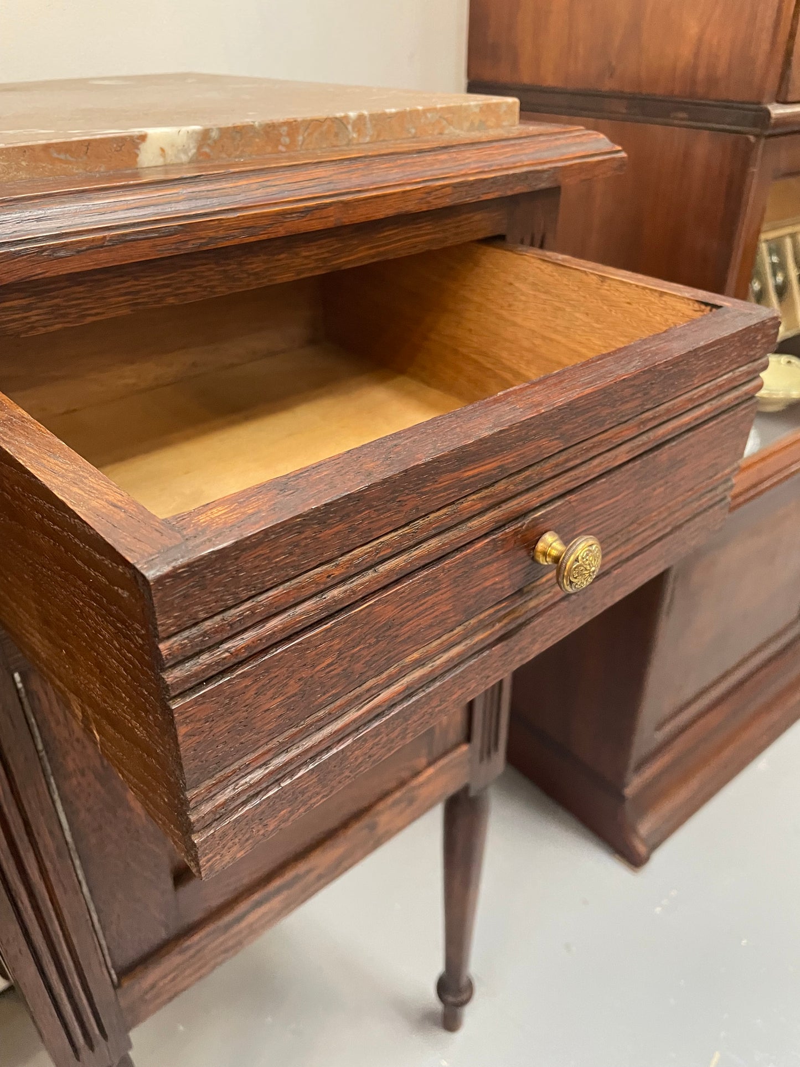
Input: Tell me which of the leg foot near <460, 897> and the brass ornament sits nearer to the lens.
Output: The brass ornament is the nearer one.
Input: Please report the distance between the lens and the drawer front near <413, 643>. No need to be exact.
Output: 22 inches from the camera.
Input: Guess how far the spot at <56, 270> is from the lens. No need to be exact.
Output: It's about 22 inches away.
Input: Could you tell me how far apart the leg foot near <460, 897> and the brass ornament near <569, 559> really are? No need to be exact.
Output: About 18 inches, straight-line.
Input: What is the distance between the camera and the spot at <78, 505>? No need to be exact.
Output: It's about 18 inches away.
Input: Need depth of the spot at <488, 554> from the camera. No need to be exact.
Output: The depth is 22 inches.
